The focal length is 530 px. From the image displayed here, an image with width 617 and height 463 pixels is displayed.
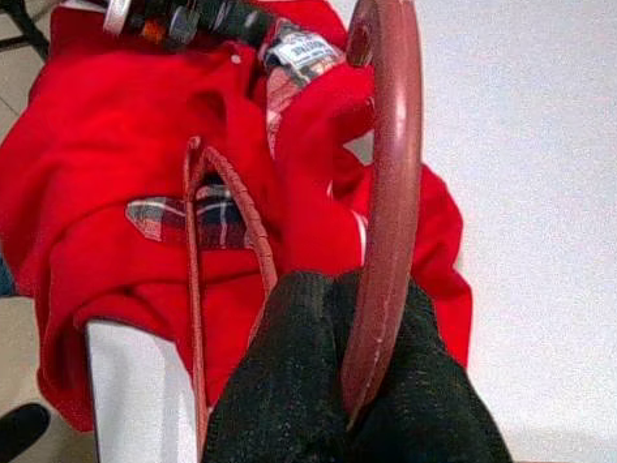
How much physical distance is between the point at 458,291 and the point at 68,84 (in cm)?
25.6

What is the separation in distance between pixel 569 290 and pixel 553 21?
34.7 cm

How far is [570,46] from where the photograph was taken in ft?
1.709

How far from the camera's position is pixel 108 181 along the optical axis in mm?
279

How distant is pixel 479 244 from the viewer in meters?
0.324

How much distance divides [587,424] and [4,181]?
0.341 meters

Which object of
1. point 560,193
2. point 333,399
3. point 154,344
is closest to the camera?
point 333,399

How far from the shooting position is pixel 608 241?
0.362m

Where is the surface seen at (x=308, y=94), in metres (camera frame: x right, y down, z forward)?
(0.000, -0.077, 0.297)

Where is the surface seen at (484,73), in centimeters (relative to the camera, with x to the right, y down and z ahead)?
(14.9, -13.3, 44.7)

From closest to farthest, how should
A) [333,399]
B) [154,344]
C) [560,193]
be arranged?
[333,399] → [154,344] → [560,193]

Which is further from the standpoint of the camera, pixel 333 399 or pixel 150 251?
pixel 150 251

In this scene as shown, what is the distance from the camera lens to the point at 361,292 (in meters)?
0.060

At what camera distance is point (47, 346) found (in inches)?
9.76

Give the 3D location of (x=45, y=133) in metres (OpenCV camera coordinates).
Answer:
(-0.147, -0.055, 0.288)

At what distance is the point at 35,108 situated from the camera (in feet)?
0.973

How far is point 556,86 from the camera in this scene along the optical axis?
468mm

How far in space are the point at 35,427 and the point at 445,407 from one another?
3.034 feet

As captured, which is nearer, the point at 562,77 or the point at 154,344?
the point at 154,344

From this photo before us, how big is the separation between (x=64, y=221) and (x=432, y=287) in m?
0.201

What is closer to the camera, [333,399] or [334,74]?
[333,399]

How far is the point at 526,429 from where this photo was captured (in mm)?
260

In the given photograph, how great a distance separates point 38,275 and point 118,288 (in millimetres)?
50
